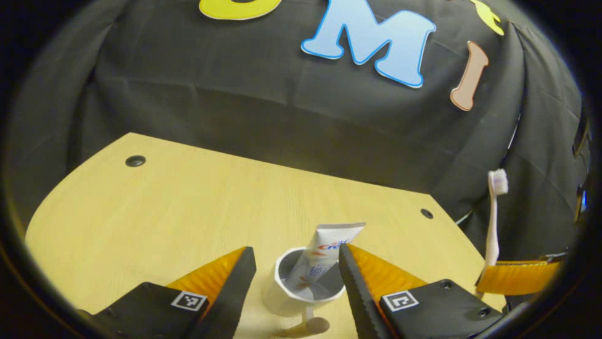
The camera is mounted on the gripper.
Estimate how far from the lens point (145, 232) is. 23.7 centimetres
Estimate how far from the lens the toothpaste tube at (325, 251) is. 16.4 centimetres
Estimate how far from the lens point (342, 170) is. 65.3 centimetres
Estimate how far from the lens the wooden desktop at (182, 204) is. 33.0 centimetres
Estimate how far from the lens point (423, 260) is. 36.5 centimetres
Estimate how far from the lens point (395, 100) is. 54.5 centimetres
